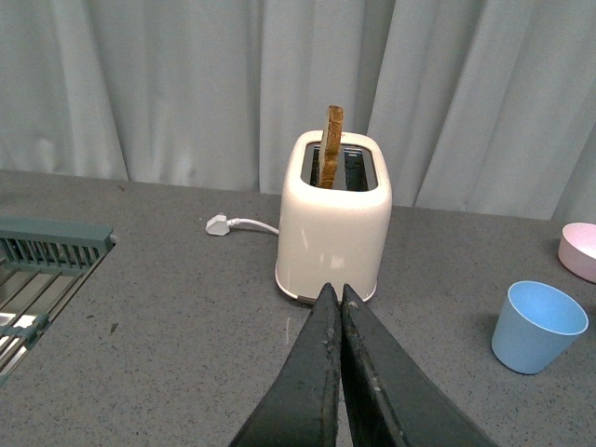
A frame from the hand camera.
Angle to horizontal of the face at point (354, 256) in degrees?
about 89 degrees
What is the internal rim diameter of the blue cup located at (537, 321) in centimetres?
about 7.3 centimetres
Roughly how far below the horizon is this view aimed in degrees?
about 33 degrees
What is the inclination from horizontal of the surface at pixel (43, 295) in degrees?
about 7 degrees
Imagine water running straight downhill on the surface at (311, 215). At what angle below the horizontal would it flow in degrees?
about 83 degrees
